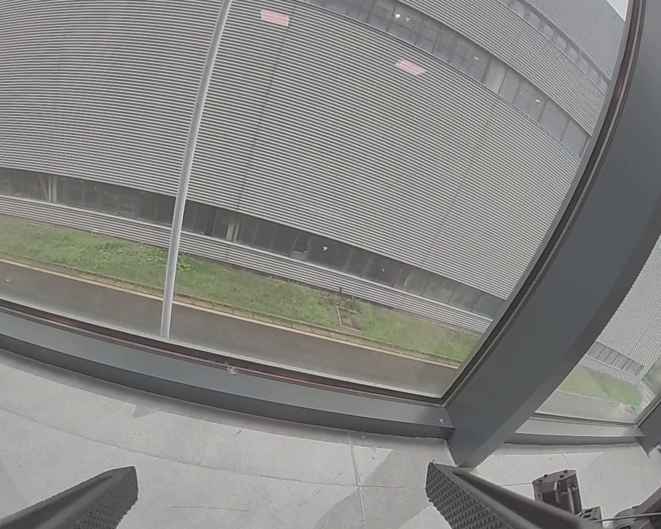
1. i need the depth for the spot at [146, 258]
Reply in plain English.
I'd say 0.464m.
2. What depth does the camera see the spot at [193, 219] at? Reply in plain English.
0.460m or so.
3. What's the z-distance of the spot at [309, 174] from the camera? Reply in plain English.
Roughly 0.468m.
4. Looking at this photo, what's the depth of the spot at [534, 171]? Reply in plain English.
Maybe 0.517m.
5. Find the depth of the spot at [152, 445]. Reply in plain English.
Depth: 0.369m.
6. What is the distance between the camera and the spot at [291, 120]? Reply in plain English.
0.434m or so.
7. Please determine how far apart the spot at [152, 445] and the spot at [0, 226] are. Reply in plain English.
Best guess: 0.489m.
